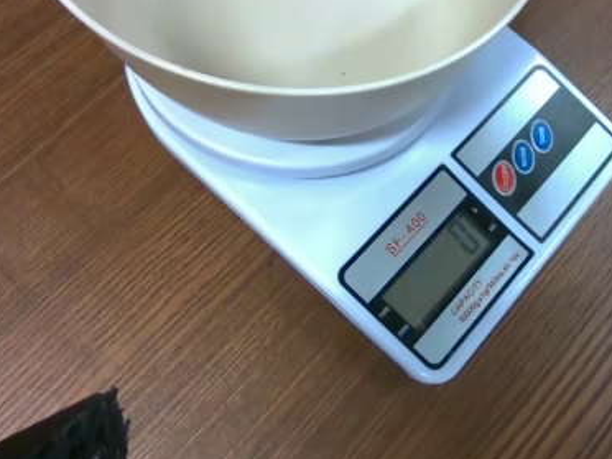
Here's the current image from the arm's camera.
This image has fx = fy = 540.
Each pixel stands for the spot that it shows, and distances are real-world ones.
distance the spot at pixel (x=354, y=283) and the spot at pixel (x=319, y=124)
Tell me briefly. My estimate is 71 mm.
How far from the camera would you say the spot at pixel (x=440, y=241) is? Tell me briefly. 217 mm or so.
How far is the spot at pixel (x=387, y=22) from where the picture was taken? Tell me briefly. Roughly 223 mm.
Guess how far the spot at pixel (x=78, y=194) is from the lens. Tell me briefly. The spot at pixel (x=78, y=194) sits about 247 mm away.
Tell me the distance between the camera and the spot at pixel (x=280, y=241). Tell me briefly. 217 mm, roughly.
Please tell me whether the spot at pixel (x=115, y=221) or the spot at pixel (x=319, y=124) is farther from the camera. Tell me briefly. It would be the spot at pixel (x=115, y=221).
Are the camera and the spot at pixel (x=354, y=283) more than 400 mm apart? no
